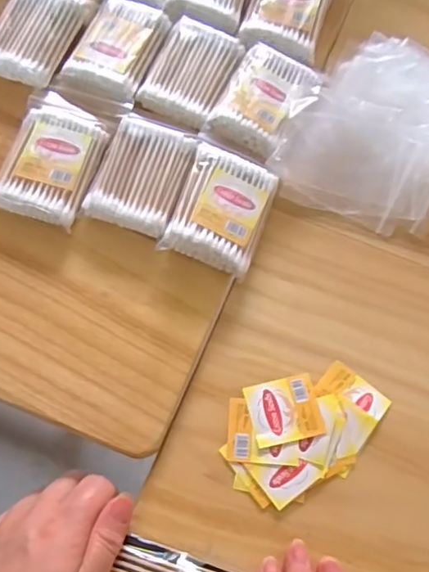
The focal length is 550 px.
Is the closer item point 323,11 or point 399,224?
point 399,224

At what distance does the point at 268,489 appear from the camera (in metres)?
0.322

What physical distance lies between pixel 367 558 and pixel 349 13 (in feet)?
1.280

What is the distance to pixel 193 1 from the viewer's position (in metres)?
0.431

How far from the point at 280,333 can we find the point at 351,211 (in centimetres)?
10.2

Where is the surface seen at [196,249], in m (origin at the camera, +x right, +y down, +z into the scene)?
(-0.012, -0.022, 0.355)

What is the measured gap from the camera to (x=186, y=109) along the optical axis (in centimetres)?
39.6

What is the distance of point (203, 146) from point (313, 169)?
0.079 metres

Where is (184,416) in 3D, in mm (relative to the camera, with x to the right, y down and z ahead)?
(-19, 82, 338)

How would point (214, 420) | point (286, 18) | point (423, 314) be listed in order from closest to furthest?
point (214, 420), point (423, 314), point (286, 18)

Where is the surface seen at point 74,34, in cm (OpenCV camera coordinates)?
(-10.1, -17.7, 41.4)

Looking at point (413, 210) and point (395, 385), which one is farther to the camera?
point (413, 210)

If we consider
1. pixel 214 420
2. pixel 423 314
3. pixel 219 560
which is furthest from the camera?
pixel 423 314

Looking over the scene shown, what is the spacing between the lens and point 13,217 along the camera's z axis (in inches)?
14.49

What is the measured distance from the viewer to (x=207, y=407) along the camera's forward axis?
341mm

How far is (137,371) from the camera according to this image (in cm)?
33.7

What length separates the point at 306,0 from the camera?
1.426 ft

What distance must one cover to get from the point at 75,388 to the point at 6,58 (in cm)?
23.4

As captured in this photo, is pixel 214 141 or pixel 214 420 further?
pixel 214 141

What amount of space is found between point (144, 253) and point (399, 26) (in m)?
0.273

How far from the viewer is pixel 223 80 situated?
0.407 meters

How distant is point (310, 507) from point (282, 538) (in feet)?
0.083

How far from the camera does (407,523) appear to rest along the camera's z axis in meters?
0.324
